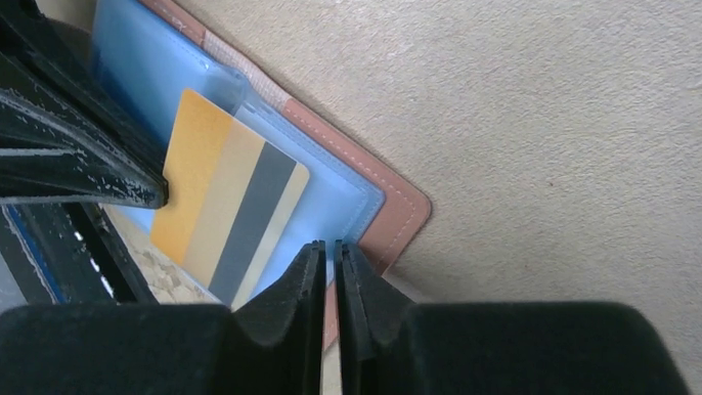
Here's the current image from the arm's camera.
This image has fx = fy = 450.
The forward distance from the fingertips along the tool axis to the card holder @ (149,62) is 2.7 inches.
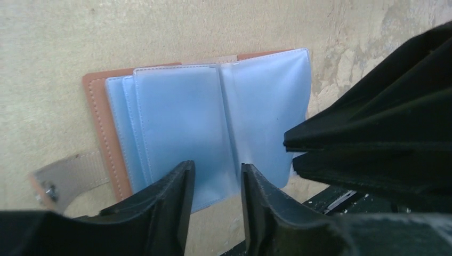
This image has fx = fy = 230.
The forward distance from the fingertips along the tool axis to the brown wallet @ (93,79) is 1.1 inches.
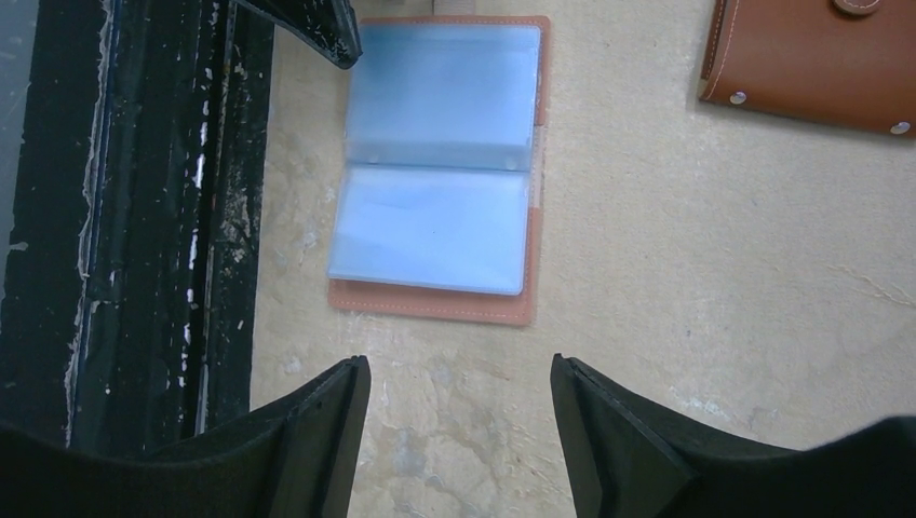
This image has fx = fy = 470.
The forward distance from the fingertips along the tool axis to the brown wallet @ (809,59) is 5.3 inches.
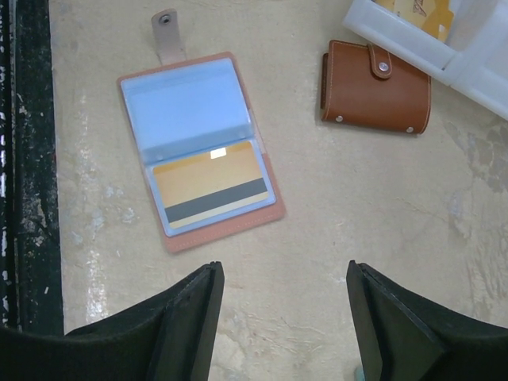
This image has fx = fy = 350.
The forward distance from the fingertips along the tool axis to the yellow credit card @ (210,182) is 5.5 inches.
